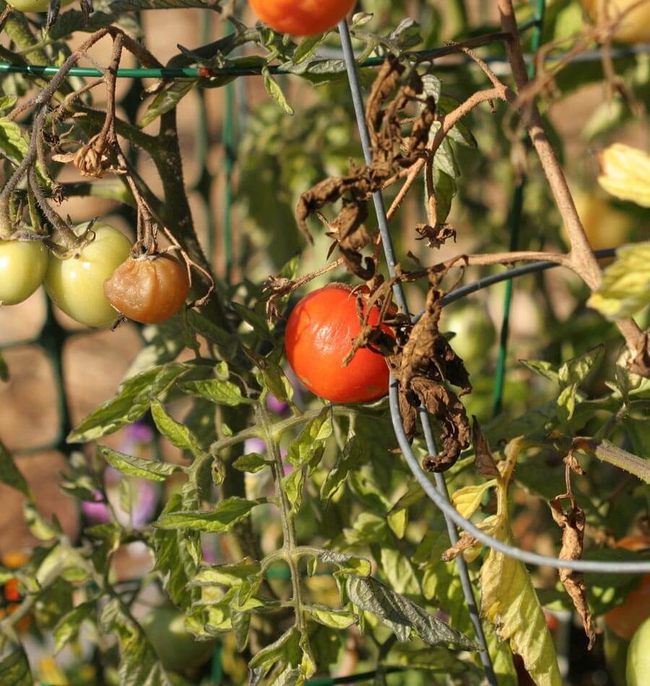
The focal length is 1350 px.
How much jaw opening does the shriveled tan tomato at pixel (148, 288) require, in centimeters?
3.4 centimeters.
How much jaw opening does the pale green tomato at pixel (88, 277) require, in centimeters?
4.1 centimeters.
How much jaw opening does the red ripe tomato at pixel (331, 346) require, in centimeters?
4.8 centimeters.
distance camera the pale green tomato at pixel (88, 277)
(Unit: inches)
21.7 inches.
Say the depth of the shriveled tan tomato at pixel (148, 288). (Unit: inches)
21.3 inches.
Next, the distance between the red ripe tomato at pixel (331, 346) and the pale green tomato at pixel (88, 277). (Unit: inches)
4.1 inches.
